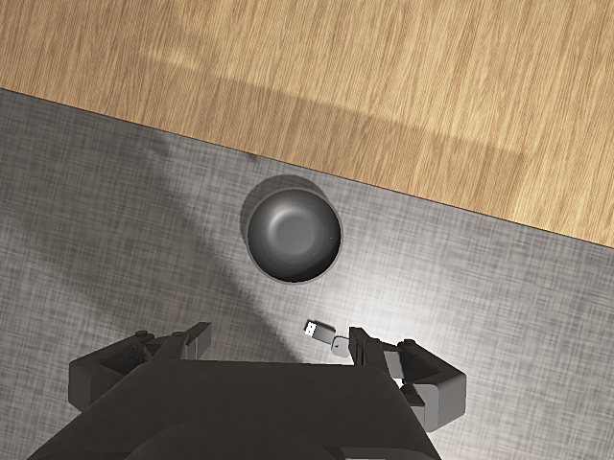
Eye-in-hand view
Operator: What is the Euclidean distance between the plug at pixel 320,333 and the spot at pixel 500,360?
(1) 215 mm
(2) 141 mm
Robot: (1) 215 mm
Operator: Please report the distance between the lens and the spot at pixel 344,279.
(1) 365 mm
(2) 196 mm
Robot: (1) 365 mm
Operator: I want to know how far the bowl at pixel 294,236 is from the key at pixel 341,347.
(1) 143 mm
(2) 256 mm
(3) 459 mm
(4) 824 mm
Robot: (1) 143 mm
